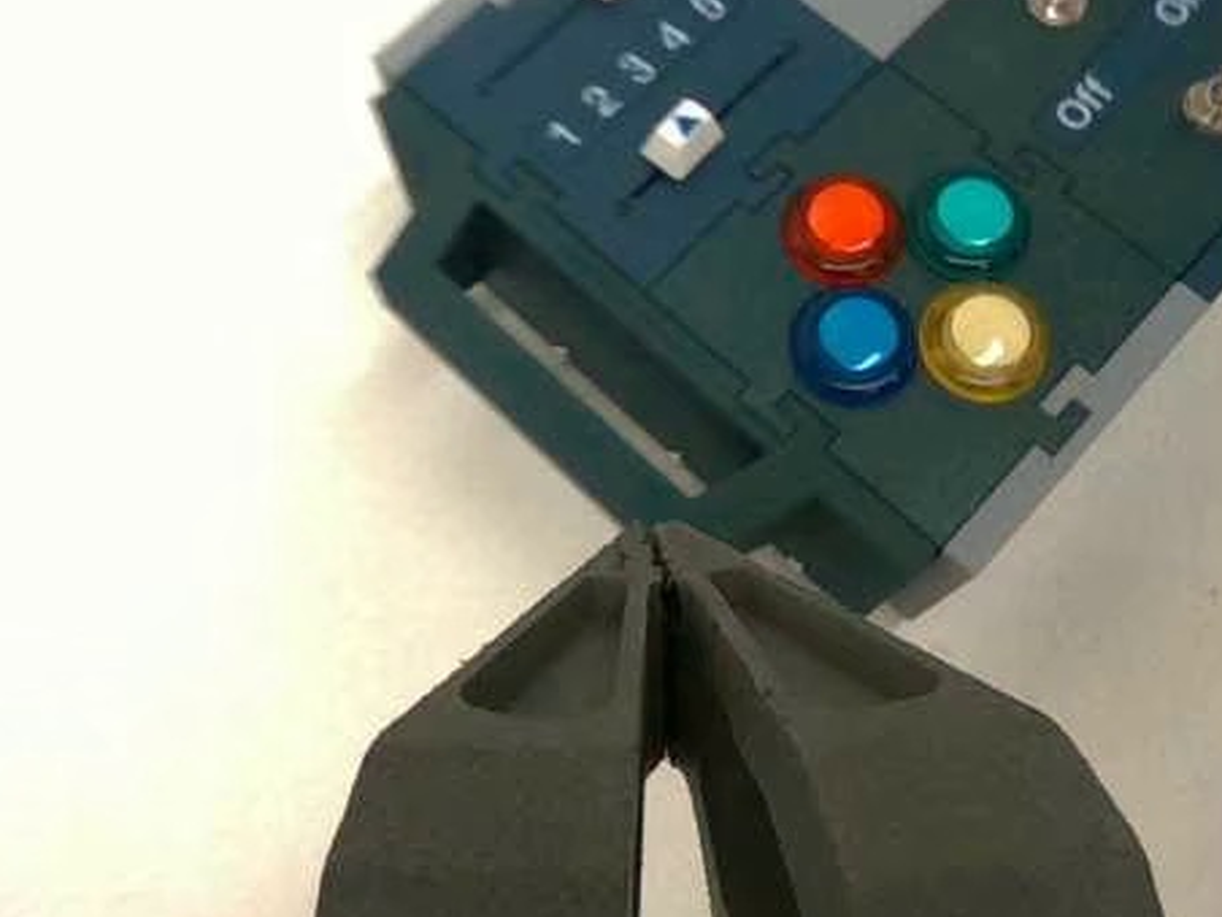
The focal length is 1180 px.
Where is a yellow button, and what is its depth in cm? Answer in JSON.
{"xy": [982, 334], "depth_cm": 29.9}
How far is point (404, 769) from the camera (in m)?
0.08
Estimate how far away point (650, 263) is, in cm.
32.0
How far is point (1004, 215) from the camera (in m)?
0.31
